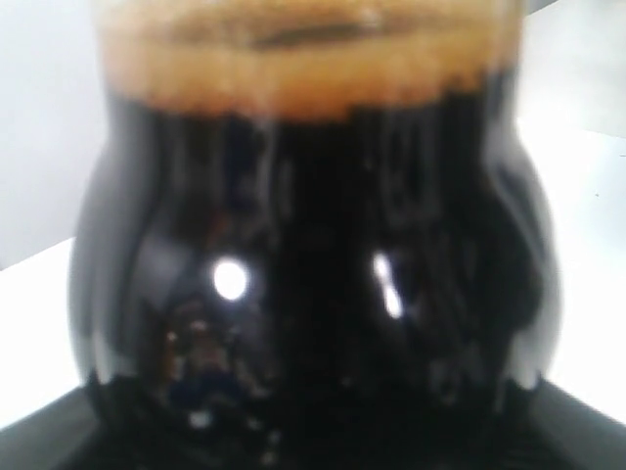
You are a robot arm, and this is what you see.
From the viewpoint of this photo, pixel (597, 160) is 527 millimetres away.
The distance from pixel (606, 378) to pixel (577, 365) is 17 millimetres.
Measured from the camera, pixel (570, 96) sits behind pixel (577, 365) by 401 millimetres.
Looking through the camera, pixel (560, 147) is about 559 millimetres away.
